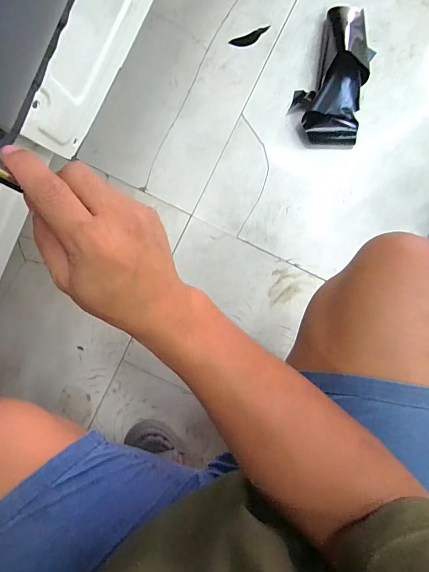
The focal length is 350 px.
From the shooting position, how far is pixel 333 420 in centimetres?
26.5

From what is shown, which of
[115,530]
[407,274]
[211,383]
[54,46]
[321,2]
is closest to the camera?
[211,383]

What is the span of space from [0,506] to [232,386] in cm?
23.8

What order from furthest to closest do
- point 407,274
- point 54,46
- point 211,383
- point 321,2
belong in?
point 321,2 → point 407,274 → point 54,46 → point 211,383

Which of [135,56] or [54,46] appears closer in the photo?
[54,46]

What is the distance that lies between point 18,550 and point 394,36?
94.5 cm

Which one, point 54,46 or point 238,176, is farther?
point 238,176

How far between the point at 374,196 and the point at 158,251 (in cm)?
59.7

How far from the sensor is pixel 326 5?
2.222 ft

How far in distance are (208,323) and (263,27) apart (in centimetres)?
69.0

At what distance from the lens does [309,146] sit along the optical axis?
68.2 cm

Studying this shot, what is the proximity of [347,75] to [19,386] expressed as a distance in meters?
0.893

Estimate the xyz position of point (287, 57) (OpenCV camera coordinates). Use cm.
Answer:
(14.1, -44.3, 68.7)

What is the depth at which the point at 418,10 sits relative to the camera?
665 mm

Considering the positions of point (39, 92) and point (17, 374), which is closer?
point (39, 92)

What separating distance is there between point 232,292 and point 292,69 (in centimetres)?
44.8

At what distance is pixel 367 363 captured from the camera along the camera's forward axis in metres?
0.319

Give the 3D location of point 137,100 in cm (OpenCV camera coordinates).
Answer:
(-15.4, -37.1, 71.0)

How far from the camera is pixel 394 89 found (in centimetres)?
67.7

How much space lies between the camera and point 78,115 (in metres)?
0.364

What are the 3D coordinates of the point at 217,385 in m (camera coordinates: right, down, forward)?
(0.003, 0.072, 0.257)

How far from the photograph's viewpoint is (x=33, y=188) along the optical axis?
19.4cm

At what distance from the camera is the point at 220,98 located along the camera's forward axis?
0.705m
